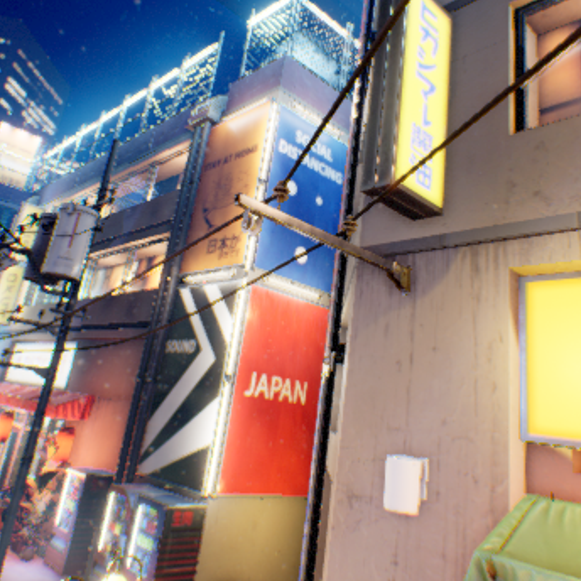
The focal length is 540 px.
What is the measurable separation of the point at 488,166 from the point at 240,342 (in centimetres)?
782

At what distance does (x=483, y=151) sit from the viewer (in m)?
5.28

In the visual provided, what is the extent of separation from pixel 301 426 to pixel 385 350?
7.84 m

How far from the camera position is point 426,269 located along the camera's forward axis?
5485 mm

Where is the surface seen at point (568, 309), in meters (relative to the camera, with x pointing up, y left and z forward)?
(-0.14, -2.33, 4.49)

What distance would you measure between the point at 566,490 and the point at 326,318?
31.5 ft

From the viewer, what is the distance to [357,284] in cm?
614

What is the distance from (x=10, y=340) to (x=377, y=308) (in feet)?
70.1

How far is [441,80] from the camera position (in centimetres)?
572

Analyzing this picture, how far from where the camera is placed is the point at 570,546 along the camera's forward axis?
3855 mm

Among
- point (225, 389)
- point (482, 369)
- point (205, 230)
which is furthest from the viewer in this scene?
point (205, 230)

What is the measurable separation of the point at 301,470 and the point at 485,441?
8848mm

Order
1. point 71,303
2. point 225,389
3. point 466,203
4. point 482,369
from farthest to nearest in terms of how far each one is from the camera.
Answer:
point 71,303, point 225,389, point 466,203, point 482,369

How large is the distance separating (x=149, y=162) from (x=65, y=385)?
7.82 meters

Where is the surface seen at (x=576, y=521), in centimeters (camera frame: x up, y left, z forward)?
(-160, -203, 401)

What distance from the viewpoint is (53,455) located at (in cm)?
1498

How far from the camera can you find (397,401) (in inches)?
213

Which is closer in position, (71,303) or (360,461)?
(360,461)

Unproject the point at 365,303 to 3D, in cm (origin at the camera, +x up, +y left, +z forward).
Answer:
(-10, -84, 598)

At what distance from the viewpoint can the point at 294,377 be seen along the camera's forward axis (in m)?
13.0

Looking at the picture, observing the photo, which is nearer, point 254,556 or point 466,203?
point 466,203

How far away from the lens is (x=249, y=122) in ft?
44.6

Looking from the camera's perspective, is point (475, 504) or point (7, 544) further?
point (7, 544)
